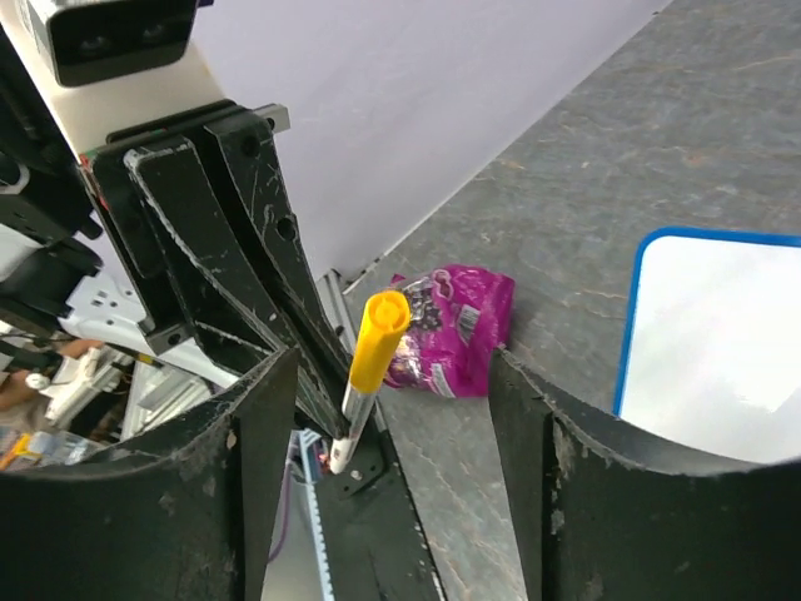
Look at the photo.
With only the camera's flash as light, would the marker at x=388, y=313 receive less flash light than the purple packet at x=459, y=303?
no
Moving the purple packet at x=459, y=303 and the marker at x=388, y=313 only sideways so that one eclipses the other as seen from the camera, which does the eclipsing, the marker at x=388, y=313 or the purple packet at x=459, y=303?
the marker
